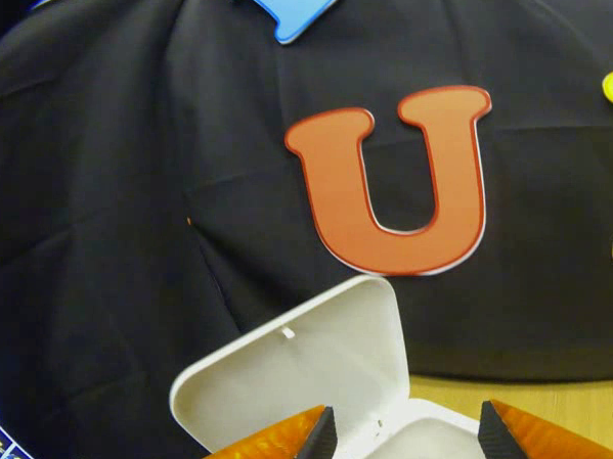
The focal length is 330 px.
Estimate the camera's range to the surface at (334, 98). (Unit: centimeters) 49.2 cm
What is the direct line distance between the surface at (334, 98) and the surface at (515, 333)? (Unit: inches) 20.6 in
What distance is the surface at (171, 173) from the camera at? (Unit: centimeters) 69.9 cm
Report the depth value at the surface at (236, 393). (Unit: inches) 7.7 in
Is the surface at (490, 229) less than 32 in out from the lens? yes
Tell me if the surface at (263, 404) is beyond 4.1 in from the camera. yes
